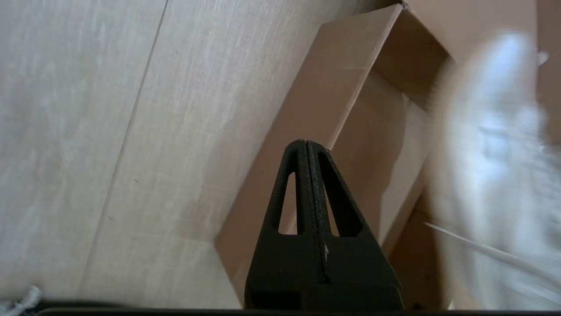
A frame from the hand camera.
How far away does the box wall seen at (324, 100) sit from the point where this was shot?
0.27m.

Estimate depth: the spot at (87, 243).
0.30m.

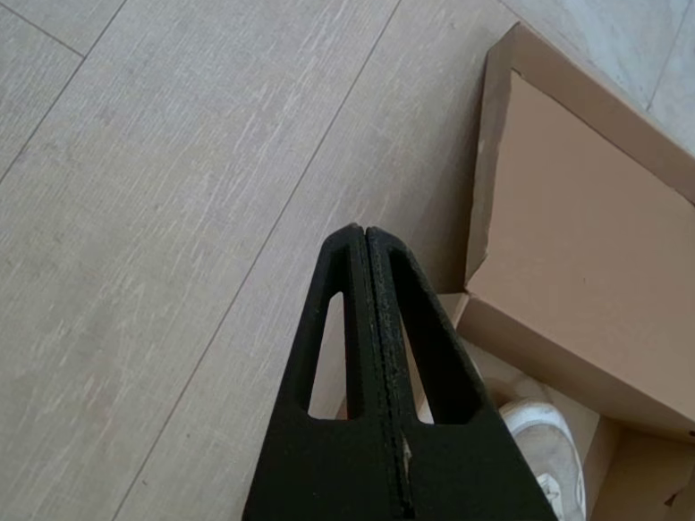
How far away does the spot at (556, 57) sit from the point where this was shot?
0.59m.

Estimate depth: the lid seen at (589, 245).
0.52m.

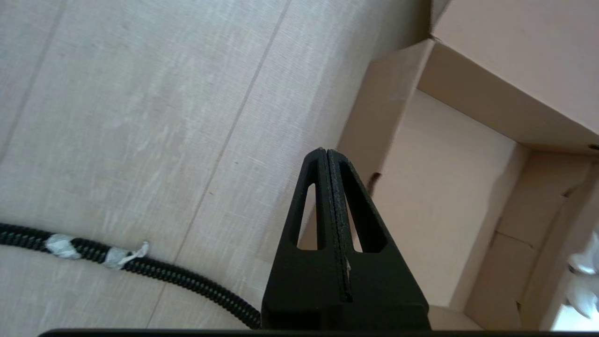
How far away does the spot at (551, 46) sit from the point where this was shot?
0.33m.

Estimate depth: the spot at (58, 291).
0.34m.

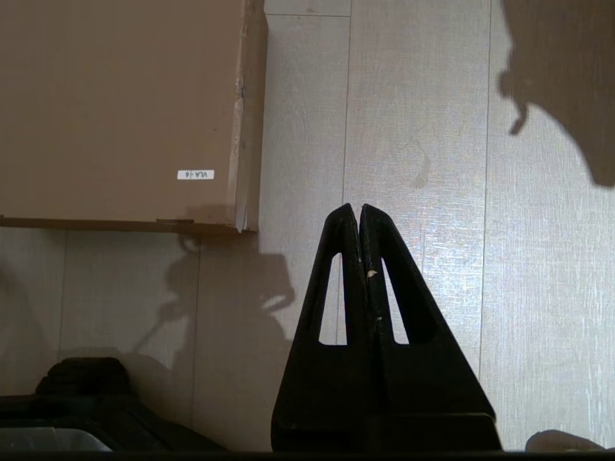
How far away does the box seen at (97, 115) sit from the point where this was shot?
0.44m.

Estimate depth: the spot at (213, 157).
0.43m.

